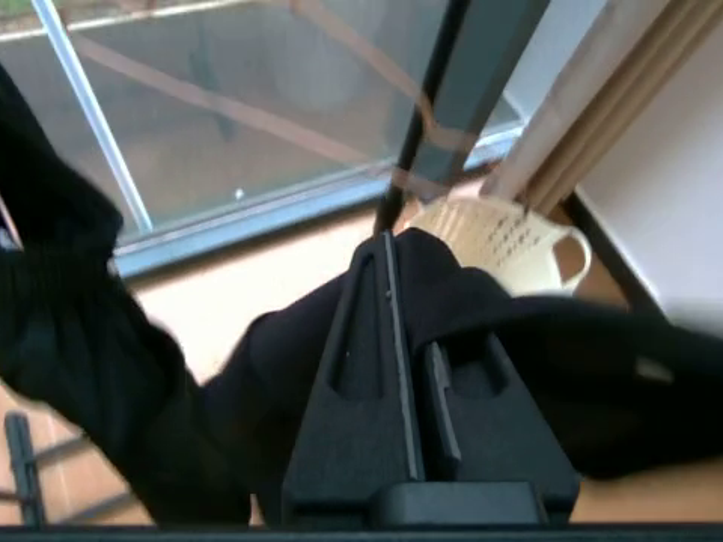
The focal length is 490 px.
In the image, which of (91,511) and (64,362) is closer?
(64,362)

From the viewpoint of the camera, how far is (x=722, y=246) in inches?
43.50

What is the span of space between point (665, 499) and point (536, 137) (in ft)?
3.235

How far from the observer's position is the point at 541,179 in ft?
3.549

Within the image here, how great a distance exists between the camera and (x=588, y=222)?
1467 mm

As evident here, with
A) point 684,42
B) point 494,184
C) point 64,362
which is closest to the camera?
point 64,362

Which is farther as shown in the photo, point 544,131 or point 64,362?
point 544,131

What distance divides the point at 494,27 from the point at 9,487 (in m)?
1.304

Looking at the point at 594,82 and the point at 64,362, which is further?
the point at 594,82

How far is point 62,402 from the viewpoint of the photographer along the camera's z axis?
25.6cm

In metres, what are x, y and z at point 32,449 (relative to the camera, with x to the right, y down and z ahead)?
(-0.702, 0.382, 1.037)

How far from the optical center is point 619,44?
2.524 feet

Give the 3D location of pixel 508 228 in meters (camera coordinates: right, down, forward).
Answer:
(0.344, -0.101, 1.142)

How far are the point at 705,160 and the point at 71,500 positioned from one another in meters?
1.544

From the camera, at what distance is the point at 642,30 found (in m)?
0.753

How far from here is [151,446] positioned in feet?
0.918

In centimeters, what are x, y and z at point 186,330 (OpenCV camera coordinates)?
(-41.4, 14.1, 115.9)

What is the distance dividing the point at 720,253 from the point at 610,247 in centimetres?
32.8

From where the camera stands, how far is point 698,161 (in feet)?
3.485

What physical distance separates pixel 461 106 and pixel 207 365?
2.643 ft

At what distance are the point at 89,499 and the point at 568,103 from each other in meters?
1.254

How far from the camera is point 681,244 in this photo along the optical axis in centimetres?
120.5

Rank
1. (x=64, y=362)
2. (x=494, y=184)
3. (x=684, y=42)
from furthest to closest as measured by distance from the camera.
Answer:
(x=494, y=184) → (x=684, y=42) → (x=64, y=362)
